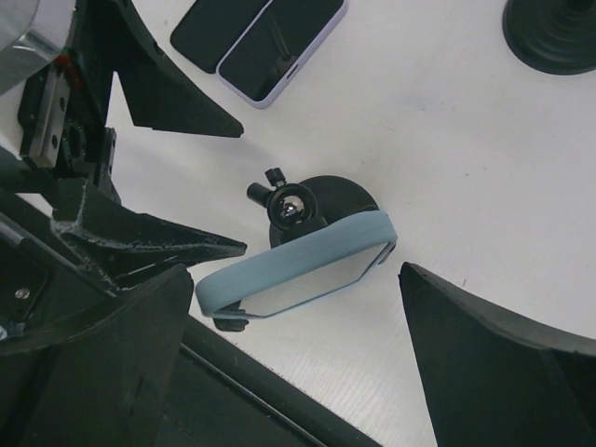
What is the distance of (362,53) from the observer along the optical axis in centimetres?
37.7

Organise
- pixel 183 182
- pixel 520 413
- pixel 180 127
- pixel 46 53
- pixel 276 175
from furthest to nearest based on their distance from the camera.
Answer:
1. pixel 183 182
2. pixel 180 127
3. pixel 276 175
4. pixel 46 53
5. pixel 520 413

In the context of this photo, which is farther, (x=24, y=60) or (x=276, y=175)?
(x=276, y=175)

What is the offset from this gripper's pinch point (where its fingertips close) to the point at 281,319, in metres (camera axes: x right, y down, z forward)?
(-0.016, 0.074, 0.214)

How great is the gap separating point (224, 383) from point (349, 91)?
1.063 feet

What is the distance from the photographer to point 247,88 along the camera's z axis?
1.266 ft

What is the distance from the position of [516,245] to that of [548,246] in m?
0.03

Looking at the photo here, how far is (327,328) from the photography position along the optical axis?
35.3 centimetres

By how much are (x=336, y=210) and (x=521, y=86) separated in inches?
8.36

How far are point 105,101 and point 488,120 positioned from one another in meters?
0.32

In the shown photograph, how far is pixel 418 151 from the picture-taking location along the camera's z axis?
0.35 m

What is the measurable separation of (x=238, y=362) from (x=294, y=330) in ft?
0.22

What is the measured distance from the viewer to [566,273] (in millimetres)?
318

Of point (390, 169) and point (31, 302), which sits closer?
point (390, 169)

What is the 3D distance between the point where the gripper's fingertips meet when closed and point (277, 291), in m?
0.01

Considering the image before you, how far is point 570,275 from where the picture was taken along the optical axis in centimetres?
31.7

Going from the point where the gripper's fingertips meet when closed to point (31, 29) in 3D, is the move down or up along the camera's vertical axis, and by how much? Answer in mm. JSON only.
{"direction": "up", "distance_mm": 76}

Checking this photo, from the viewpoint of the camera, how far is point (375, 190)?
359 millimetres

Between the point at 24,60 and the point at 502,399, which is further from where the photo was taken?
the point at 24,60

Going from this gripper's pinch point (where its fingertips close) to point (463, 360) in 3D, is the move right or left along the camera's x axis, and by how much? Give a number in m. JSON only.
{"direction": "right", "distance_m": 0.043}

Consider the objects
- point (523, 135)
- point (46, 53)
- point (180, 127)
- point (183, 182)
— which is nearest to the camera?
point (46, 53)

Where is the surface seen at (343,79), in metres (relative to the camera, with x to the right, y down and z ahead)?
(0.046, -0.155, 0.378)

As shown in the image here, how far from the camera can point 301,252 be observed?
0.395 ft

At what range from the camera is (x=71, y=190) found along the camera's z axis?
13.8cm

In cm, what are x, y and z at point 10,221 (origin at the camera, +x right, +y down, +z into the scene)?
(-35.3, -0.9, 44.1)

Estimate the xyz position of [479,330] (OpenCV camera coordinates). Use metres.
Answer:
(0.042, 0.024, 0.084)

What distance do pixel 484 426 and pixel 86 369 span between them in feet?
0.29
